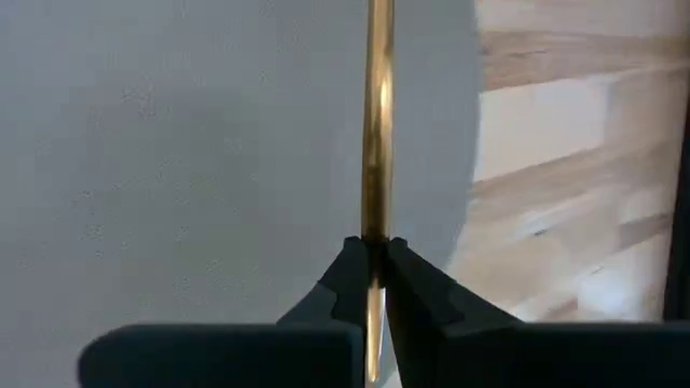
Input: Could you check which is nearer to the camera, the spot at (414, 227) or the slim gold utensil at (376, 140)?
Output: slim gold utensil at (376, 140)
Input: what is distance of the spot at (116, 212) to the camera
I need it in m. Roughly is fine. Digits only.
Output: 0.12
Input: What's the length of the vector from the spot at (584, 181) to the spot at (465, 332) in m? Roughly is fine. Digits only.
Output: 0.23
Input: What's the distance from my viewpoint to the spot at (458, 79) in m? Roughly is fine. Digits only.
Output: 0.17
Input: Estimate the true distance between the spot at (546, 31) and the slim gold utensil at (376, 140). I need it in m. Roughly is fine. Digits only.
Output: 0.16
